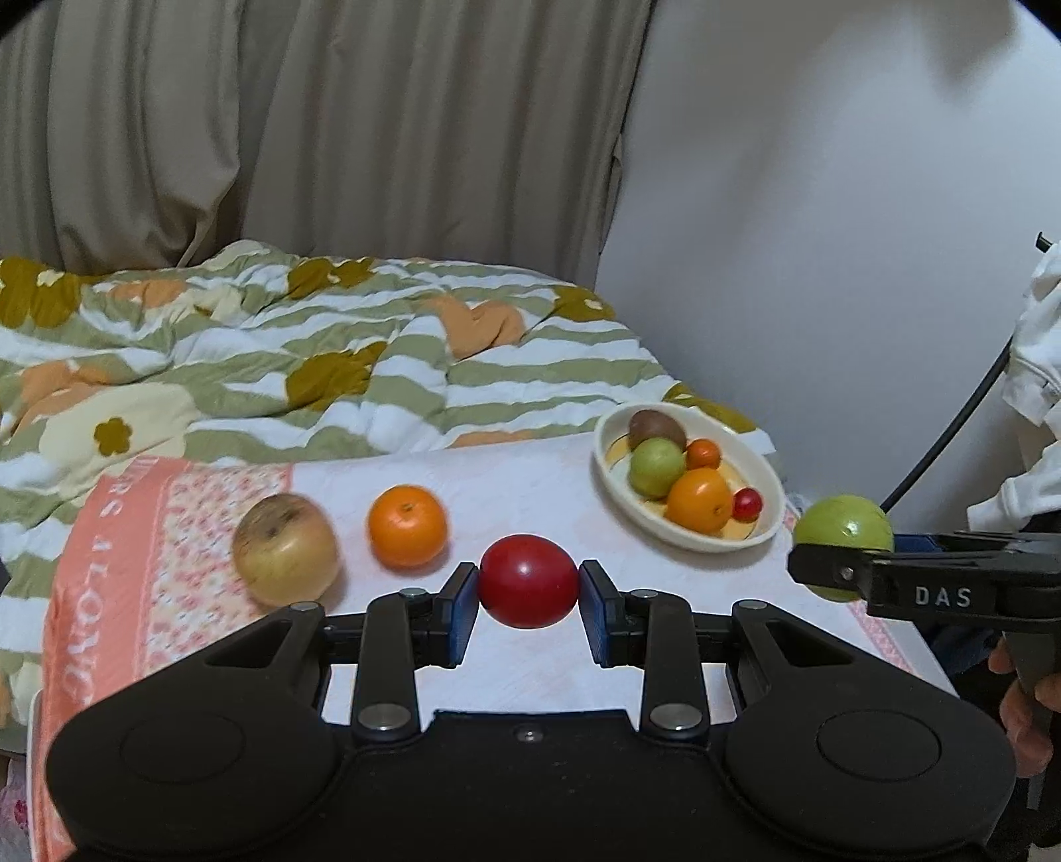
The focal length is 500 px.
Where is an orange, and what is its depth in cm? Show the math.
Location: (406, 526)
Edge pixels: (408, 485), (408, 572)
Size in pixels = 572 - 485 = 87 px
Real size: about 6.0 cm
Depth = focal length * real size / size in pixels = 500 * 6.0 / 87 = 34.5 cm
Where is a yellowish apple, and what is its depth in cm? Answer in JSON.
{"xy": [287, 549], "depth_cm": 25.8}
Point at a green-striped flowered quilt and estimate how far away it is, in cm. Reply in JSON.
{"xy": [266, 359], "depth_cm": 76.0}
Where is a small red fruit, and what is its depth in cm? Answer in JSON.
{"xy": [528, 581], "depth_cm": 14.1}
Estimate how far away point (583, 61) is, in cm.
107.8
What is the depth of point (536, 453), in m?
0.47
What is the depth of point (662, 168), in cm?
112.8
